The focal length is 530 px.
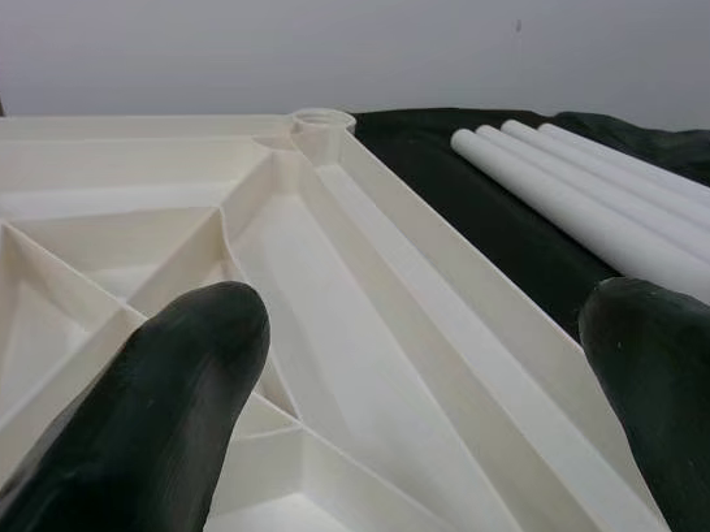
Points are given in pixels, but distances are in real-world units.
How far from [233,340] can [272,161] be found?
285 mm

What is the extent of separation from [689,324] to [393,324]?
0.556ft

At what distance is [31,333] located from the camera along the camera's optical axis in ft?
0.71

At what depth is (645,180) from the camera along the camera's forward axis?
438 mm

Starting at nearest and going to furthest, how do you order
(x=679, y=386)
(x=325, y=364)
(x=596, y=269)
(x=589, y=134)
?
1. (x=679, y=386)
2. (x=325, y=364)
3. (x=596, y=269)
4. (x=589, y=134)

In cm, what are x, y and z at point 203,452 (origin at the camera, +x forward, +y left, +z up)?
(7.3, 2.1, -2.5)

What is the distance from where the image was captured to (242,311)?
3.55 inches

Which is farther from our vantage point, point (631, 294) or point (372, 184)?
point (372, 184)

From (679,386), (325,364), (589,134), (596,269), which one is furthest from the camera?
(589,134)

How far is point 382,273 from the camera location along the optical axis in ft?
0.85

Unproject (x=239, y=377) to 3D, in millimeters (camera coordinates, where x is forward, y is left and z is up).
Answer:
(86, 18, -18)

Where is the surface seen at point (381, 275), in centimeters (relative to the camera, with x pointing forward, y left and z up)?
(25.8, -1.3, -0.4)

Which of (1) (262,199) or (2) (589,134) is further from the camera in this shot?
(2) (589,134)

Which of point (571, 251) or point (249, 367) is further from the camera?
point (571, 251)

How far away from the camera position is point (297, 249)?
29.2cm

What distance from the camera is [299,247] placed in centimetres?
29.4

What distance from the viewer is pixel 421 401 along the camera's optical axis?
7.76 inches

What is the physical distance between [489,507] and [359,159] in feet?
0.89

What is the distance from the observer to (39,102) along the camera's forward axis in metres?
0.39

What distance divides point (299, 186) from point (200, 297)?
10.50 inches

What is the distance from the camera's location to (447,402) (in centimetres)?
19.6

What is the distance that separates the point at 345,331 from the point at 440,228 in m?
0.09

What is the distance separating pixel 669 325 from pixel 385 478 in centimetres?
11.0
